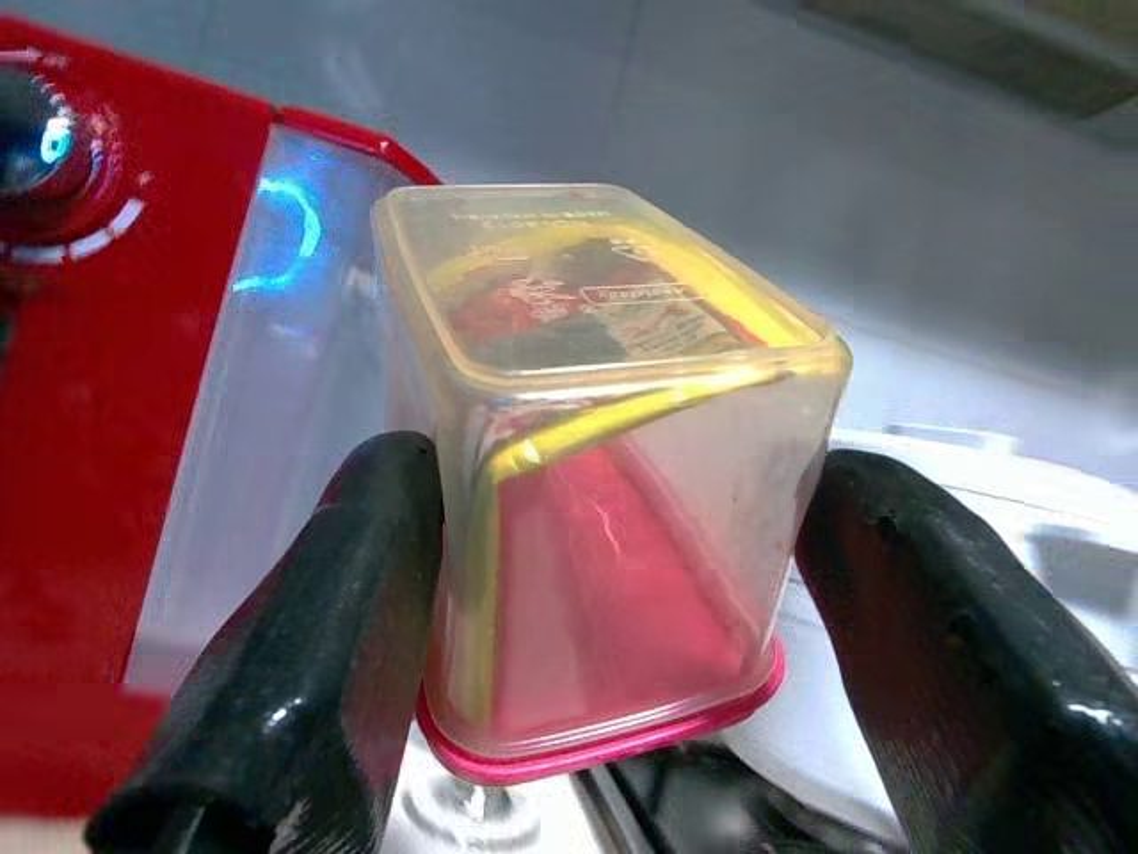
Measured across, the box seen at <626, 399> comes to 4.6 centimeters.
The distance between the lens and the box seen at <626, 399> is 7.9 centimeters.
